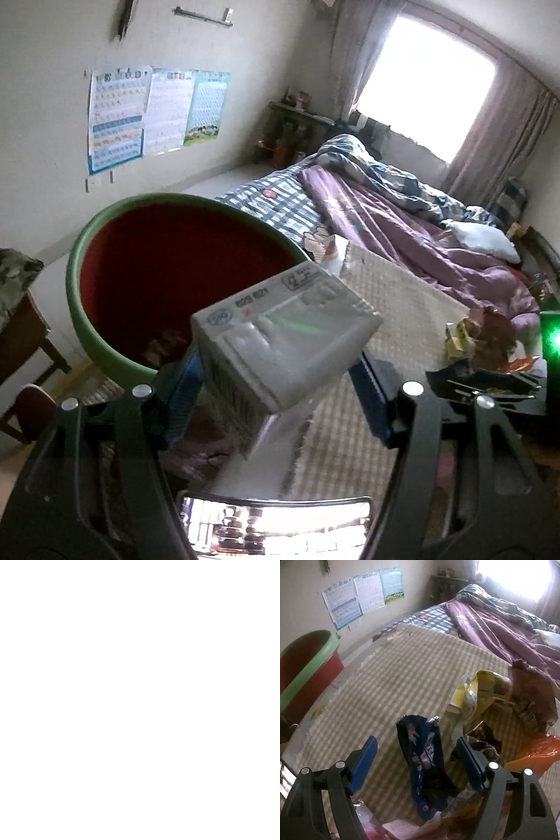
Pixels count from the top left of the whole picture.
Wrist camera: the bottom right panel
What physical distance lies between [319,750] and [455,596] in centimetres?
175.0

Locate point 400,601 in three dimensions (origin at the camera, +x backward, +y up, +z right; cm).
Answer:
(-166.2, 156.7, -29.1)

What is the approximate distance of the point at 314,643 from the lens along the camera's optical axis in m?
0.255

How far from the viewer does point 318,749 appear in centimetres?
14.8

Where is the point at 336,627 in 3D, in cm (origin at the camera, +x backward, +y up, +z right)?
(-113.3, 85.6, -95.1)

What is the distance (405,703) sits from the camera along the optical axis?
0.616 ft

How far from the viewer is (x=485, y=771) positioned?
0.217ft

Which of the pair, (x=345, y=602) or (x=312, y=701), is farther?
(x=345, y=602)

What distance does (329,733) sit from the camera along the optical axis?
0.535 feet

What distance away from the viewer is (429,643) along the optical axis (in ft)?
0.845

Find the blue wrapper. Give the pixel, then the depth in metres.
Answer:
(425,760), 0.116 metres

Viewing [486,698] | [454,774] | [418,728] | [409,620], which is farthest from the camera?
[409,620]

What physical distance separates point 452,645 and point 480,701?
0.493ft

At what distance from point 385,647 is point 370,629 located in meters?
1.709

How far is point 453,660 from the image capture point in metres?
0.232

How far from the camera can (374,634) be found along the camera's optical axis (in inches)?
66.60

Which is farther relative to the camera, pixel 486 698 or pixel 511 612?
pixel 511 612

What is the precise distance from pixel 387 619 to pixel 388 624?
0.290 feet
